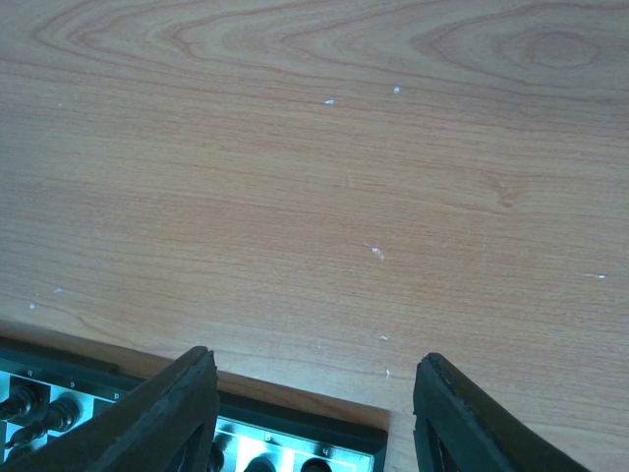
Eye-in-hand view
Say the depth of the spot at pixel column 599, row 77.
A) 250 millimetres
B) 178 millimetres
C) 127 millimetres
D) 90 millimetres
B
Tell me how far into the scene the spot at pixel column 356, row 114 sits, measured from the camera.
A) 343 millimetres
B) 203 millimetres
B
what is distance of the spot at pixel column 318, row 135 to the camera
A) 324 millimetres
B) 208 millimetres
B
How much distance separates the camera from the spot at pixel column 482, row 293?
A) 194 millimetres
B) 108 millimetres
A
For the log: distance between the spot at pixel column 482, row 293 and the spot at pixel column 599, row 77?
A) 230 millimetres
B) 115 millimetres
B
depth of the spot at pixel column 441, row 129
A) 372 millimetres
B) 194 millimetres
B
Roughly how far is the spot at pixel column 548, row 189 from the spot at pixel column 356, row 114 in the actual scene?
A) 102 millimetres
B) 217 millimetres
A
Give the depth of the spot at pixel column 548, row 189 relative to the camera.
A) 185 millimetres
B) 403 millimetres
A
